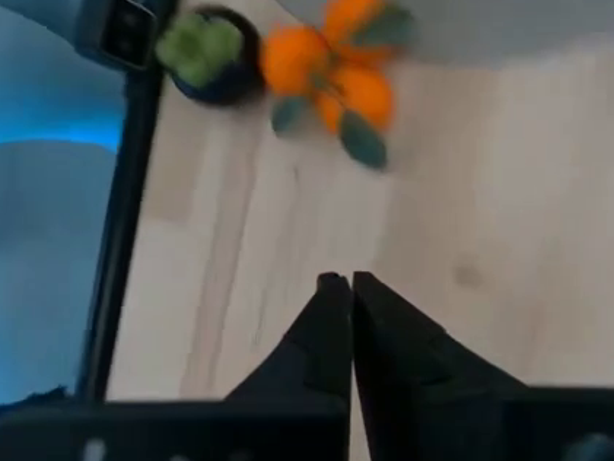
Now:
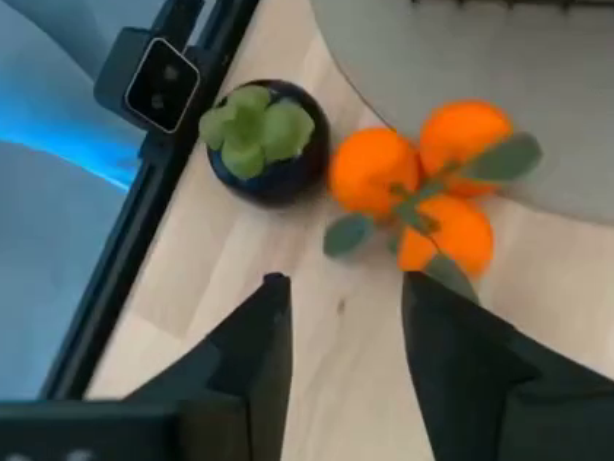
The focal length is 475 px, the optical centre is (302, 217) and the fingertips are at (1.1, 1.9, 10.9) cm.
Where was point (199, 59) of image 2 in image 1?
[152, 4]
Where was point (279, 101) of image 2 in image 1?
[210, 19]
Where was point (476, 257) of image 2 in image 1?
[380, 112]
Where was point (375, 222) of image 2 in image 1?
[304, 100]
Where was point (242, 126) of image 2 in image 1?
[186, 44]
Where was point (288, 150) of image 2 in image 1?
[225, 56]
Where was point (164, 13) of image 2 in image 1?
out of view
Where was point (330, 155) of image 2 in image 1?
[261, 54]
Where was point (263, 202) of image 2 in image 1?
[223, 106]
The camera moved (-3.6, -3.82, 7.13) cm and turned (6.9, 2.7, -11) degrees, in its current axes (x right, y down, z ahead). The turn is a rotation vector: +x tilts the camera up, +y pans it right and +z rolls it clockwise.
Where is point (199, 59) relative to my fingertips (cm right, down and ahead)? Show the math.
Same point in image 1: (152, 4)
Lens distortion: small
Without the rotation = (152, 4) rotated by (-6.9, -2.7, 11) degrees = (172, 41)
Parallax in x = 172 - 199 = -27 px
Pixels from centre = 172 - 302 = -130 px
Depth = (focal length * move right - pixels from centre * move ahead) / parallax = (475 * (-3.6) - (-130) * 7.13) / (-27) = (-1710 - (-926.9)) / (-27) = -783.1 / (-27) = 29.0 cm
Right of the camera = (x - centre x) * depth / focal length = (199 - 302) * 29.0 / 475 = -6.3 cm
Down from the camera = (y - centre y) * depth / focal length = (59 - 217) * 29.0 / 475 = -9.6 cm
Offset = (right, down, depth) - fingertips = (-6.3, -9.6, 29.0) - (1.1, 1.9, 10.9) = (-7.4, -11.5, 18.1) cm
Would the fingertips close on that exact spot? no
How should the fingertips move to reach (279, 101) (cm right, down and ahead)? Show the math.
Same point in image 1: (210, 19)
Lens distortion: small
Without the rotation = (210, 19) rotated by (-6.9, -2.7, 11) degrees = (224, 66)
Parallax in x = 224 - 279 = -55 px
Pixels from centre = 224 - 302 = -78 px
Depth = (focal length * move right - pixels from centre * move ahead) / parallax = (475 * (-3.6) - (-78) * 7.13) / (-55) = (-1710 - (-556.14)) / (-55) = -1153.86 / (-55) = 21.0 cm
Right of the camera = (x - centre x) * depth / focal length = (279 - 302) * 21.0 / 475 = -1.0 cm
Down from the camera = (y - centre y) * depth / focal length = (101 - 217) * 21.0 / 475 = -5.1 cm
Offset = (right, down, depth) - fingertips = (-1.0, -5.1, 21.0) - (1.1, 1.9, 10.9) = (-2.1, -7.0, 10.1) cm
Would the fingertips close on that exact spot? no
